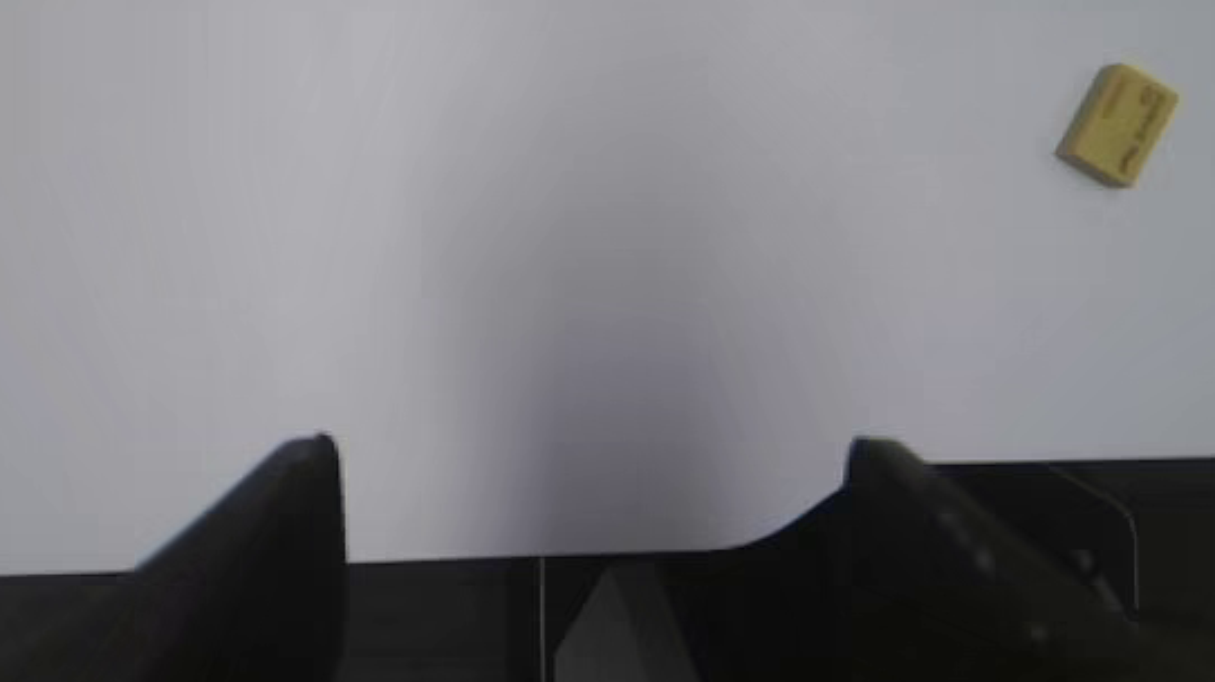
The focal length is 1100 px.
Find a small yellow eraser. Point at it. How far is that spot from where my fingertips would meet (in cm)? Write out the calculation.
Where the fingertips would meet: pixel (585, 513), depth ≈ 12.0 cm
Small yellow eraser: pixel (1119, 122), depth ≈ 32.7 cm
Forward = object depth − fingertip depth = 32.7 − 12.0 = 20.7 cm
Right of the fingertips ≈ 16.1 cm
Down from the fingertips ≈ -6.1 cm
Straight-line distance = √(forward² + right² + down²) = √(20.7² + 16.1² + (-6.1)²) = 26.9 cm
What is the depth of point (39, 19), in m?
0.318
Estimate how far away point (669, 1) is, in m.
0.330
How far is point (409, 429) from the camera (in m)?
0.326
